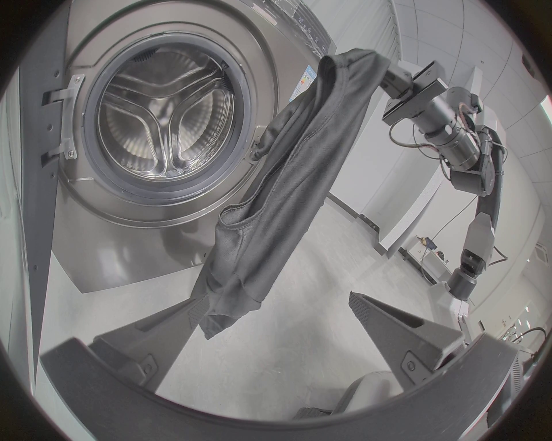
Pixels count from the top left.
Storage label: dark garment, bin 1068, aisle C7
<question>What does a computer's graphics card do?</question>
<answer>It processes and produces the images that are shown on the screen.</answer>
<question>Please tell me the depth of pixel (x=149, y=214) as seen from the camera. Measure in centimeters.</question>
<answer>27.5</answer>
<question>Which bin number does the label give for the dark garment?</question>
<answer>Bin 1068</answer>
<question>I'd like the distance from the camera to the point located at (x=219, y=321). Measure in centimeters.</question>
<answer>37.8</answer>
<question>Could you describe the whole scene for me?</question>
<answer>A dark grey garment hangs in the middle of a wide, rounded fisheye view, held at the upper right by a robot arm. On the left is a grey front-loading washer with an empty metal drum, and two dark gripper fingers reach in from the bottom. The room behind has a pale floor and light walls.</answer>
<question>is pixel (x=364, y=195) closer than 510cm to the camera
True or false?</question>
<answer>true</answer>
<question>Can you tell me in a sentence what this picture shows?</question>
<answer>A robot arm holds up a dark grey piece of clothing near an open front-loading washing machine, seen from a camera between two gripper fingers.</answer>
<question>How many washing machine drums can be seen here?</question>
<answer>Just one</answer>
<question>Compute the depth of pixel (x=238, y=251) in camera coordinates. Measure in centimeters.</question>
<answer>16.2</answer>
